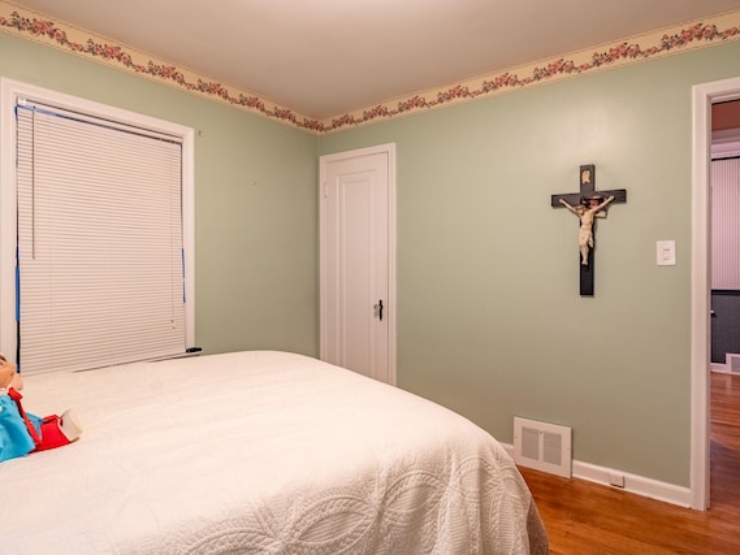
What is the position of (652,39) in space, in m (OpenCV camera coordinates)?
(1.45, -1.22, 2.30)

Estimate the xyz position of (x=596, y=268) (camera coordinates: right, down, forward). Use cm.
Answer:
(126, -5, 249)

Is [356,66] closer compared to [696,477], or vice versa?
[696,477]

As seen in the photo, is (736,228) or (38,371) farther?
(736,228)

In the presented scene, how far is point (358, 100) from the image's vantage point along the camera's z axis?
10.7 ft

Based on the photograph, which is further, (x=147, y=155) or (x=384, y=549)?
(x=147, y=155)

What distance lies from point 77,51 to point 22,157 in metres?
0.63

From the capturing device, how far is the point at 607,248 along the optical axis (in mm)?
2457

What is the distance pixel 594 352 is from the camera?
2.51 m

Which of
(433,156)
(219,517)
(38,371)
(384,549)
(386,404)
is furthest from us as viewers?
(433,156)

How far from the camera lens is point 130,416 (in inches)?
56.4

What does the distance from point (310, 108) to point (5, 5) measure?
1836 mm

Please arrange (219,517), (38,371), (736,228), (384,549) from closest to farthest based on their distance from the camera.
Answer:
(219,517) → (384,549) → (38,371) → (736,228)

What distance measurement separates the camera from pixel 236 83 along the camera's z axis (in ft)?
9.64

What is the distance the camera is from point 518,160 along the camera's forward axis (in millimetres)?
2722

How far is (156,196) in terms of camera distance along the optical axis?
259cm

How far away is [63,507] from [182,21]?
7.07ft

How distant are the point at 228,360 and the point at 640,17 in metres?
2.64

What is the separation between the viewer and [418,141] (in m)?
3.13

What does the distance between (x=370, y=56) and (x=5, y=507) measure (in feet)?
8.23

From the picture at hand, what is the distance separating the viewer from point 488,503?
1.31 m

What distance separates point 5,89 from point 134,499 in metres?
2.09

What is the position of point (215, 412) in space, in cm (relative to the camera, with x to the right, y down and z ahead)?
(-52, 45, 147)
